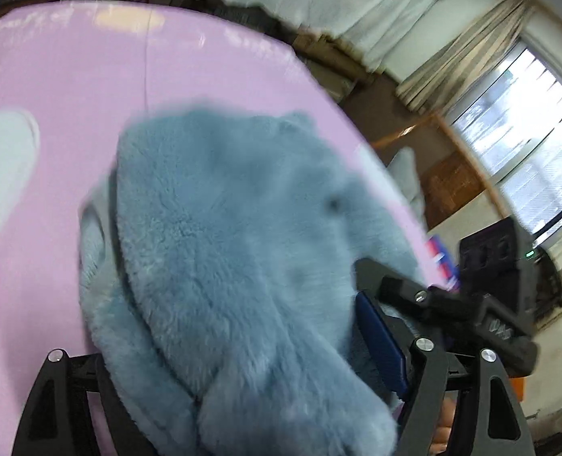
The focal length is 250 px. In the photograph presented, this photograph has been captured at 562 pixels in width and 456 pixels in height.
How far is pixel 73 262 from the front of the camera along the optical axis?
0.094 m

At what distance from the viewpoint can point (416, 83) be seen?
3.865ft

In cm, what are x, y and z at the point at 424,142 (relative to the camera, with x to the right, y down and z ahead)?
(84.9, -50.2, 122.7)

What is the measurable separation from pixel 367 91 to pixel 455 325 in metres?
1.835

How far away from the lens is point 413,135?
1272mm

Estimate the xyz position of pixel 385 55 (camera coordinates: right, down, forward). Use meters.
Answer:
(0.741, -1.201, 1.302)

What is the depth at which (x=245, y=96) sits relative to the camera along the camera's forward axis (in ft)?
0.986

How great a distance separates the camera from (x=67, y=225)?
100mm

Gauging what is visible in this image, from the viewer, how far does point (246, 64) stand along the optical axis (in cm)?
38.7

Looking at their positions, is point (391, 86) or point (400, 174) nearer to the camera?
point (400, 174)

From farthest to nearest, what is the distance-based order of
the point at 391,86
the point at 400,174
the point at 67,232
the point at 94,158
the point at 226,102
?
the point at 391,86 → the point at 400,174 → the point at 226,102 → the point at 94,158 → the point at 67,232

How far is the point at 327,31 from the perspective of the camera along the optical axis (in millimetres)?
1025

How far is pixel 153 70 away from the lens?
8.81 inches

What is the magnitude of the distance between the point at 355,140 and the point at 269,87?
0.685ft

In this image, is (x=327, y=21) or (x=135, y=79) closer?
(x=135, y=79)

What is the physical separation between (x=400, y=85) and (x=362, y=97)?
0.322 m

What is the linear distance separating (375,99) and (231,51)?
1418mm
